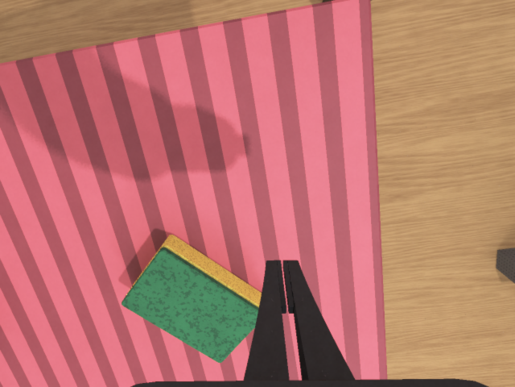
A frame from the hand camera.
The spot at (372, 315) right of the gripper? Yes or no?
Yes
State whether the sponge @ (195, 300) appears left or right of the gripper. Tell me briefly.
Left.
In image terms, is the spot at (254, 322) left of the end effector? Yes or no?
Yes
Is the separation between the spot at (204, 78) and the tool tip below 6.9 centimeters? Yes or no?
No
